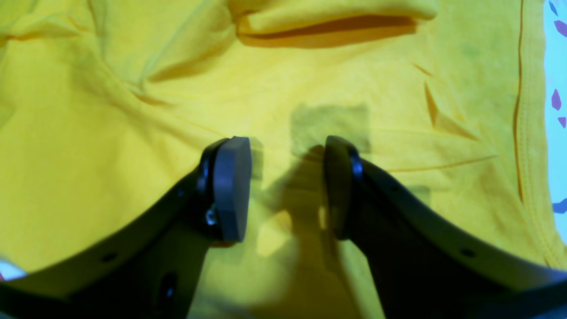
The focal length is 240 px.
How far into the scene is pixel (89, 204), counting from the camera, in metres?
0.110 m
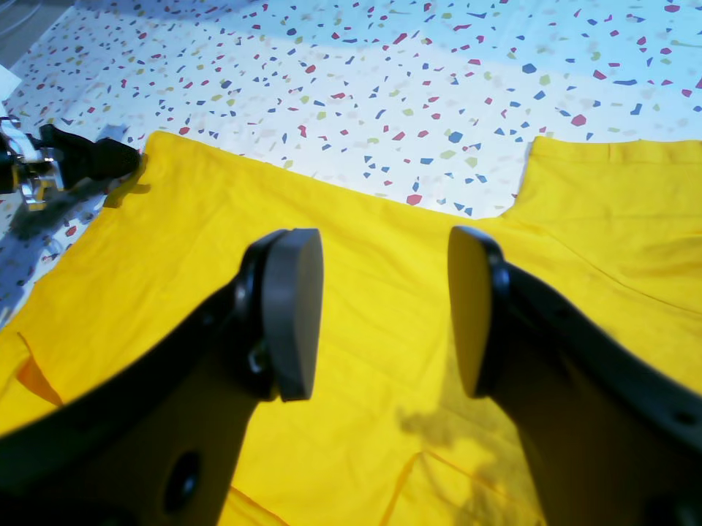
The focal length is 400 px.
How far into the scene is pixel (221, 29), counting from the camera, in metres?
0.515 m
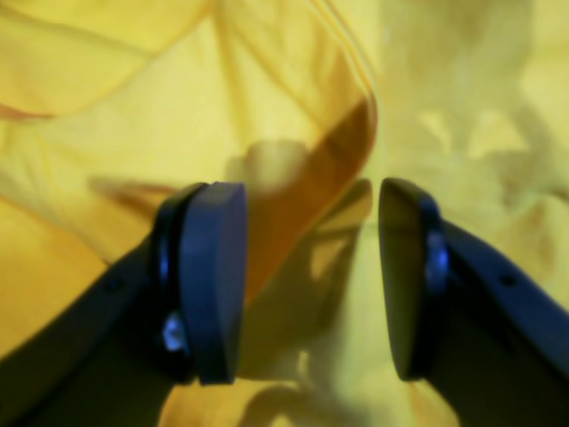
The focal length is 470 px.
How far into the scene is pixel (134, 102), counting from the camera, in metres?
0.157 m
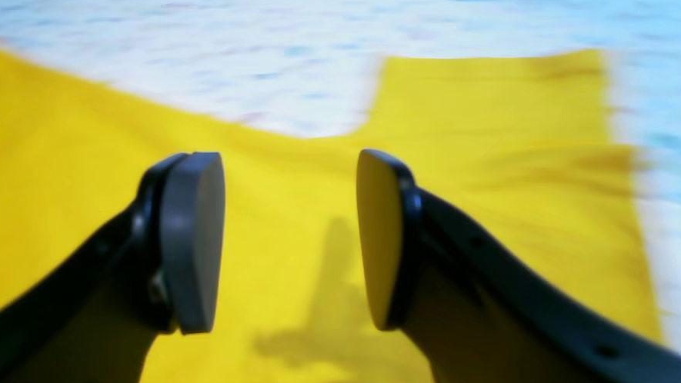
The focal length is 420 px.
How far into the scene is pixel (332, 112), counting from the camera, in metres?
0.352 m
